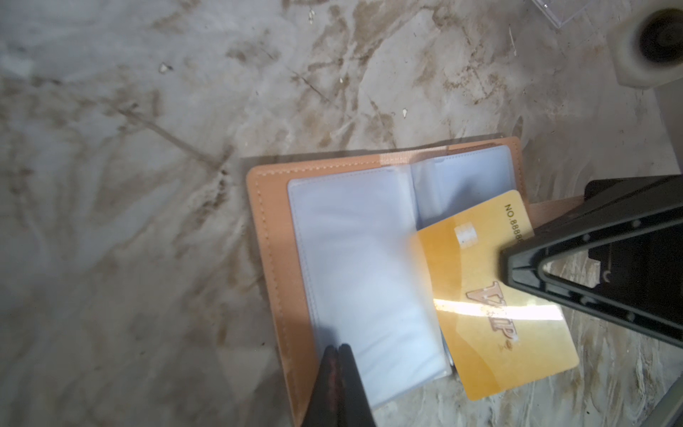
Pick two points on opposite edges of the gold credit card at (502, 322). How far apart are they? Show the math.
Real span ≈ 8.1 cm
Edge pixels: (463, 211), (524, 384)
Apparent span = √((524 - 463)² + (384 - 211)²) = 183 px
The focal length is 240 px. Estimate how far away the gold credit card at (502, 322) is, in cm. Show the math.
Depth = focal length × real span / apparent span = 240 × 8.1 / 183 = 10.6 cm
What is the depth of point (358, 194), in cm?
10.5
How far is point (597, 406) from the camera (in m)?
0.181
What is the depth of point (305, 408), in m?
0.093
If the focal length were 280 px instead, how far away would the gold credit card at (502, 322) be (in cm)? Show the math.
Depth = focal length × real span / apparent span = 280 × 8.1 / 183 = 12.4 cm
